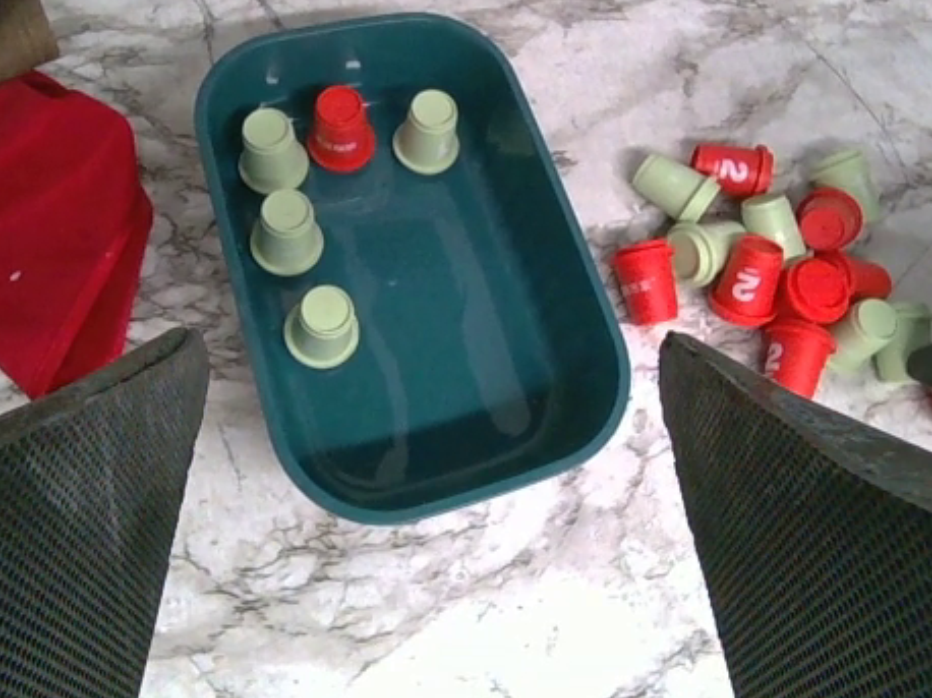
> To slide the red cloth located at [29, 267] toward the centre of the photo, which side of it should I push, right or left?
Left.
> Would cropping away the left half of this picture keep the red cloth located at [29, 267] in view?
No.
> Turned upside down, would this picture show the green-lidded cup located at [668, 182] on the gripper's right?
No.
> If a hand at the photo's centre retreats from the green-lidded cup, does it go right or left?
Left.
